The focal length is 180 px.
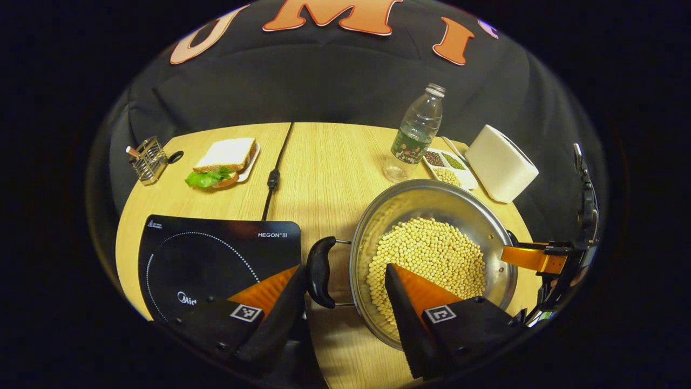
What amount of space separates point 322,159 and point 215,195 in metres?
0.23

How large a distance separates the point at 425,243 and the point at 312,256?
0.567 ft

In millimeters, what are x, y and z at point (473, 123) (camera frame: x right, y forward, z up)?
(560, 534, 362)

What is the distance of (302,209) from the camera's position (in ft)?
0.85

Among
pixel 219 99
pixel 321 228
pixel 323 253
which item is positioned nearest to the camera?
pixel 323 253

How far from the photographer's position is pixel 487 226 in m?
0.21

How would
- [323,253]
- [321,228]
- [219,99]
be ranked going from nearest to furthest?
[323,253]
[321,228]
[219,99]

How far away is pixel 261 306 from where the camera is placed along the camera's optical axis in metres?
0.07

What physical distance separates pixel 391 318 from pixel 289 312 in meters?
0.13

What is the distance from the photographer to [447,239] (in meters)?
0.24

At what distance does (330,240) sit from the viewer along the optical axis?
0.567 ft

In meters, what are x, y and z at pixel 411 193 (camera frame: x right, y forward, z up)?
(0.089, 0.221, 0.004)

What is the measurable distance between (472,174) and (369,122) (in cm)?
36.9

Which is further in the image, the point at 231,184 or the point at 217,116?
the point at 217,116

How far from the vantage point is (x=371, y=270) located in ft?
0.63

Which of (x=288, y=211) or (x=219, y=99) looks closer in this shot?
(x=288, y=211)

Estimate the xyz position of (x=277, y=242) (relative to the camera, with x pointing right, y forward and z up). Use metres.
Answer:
(-0.076, 0.175, -0.059)

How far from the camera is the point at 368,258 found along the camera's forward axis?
19.9cm

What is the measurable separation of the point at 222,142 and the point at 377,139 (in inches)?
15.48

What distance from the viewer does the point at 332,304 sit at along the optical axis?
0.399 feet

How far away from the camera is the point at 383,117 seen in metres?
0.51

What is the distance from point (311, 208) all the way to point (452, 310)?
23.7 centimetres

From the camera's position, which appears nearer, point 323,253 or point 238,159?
point 323,253
